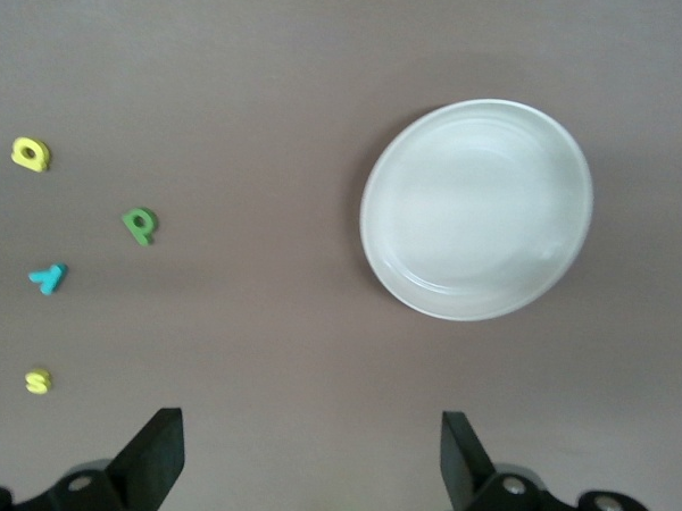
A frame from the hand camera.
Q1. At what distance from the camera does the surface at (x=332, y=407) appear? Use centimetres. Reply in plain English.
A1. The z-distance from the camera to the surface at (x=332, y=407) is 48.4 centimeters.

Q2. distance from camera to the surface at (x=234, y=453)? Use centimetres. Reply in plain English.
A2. The surface at (x=234, y=453) has a depth from the camera of 51.0 centimeters.

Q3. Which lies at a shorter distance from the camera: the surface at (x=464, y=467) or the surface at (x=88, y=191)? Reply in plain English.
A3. Of the surface at (x=464, y=467) and the surface at (x=88, y=191), the shallower in depth is the surface at (x=464, y=467).

